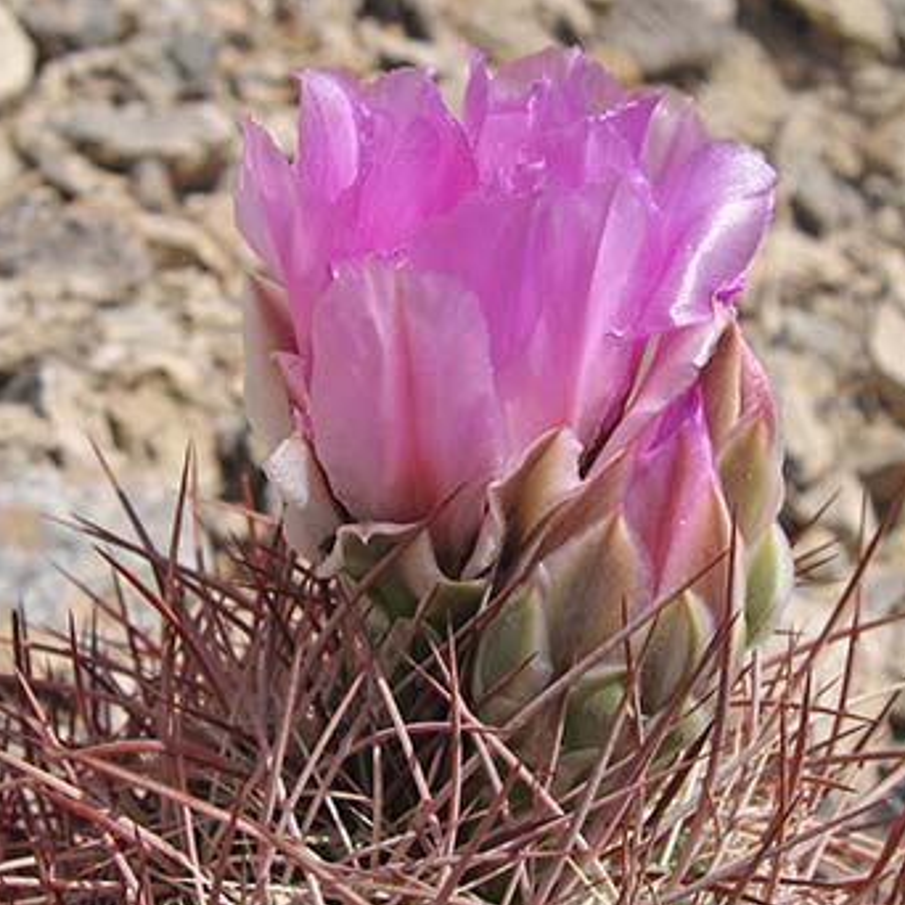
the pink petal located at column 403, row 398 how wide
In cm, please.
about 1.6 centimetres
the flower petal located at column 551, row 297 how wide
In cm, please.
about 1.9 centimetres
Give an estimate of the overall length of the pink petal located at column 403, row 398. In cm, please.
about 2.6 centimetres
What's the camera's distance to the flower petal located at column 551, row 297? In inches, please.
about 10.3 inches
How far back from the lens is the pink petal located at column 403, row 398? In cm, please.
about 26.4 centimetres
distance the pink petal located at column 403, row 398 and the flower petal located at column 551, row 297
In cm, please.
about 1.6 centimetres
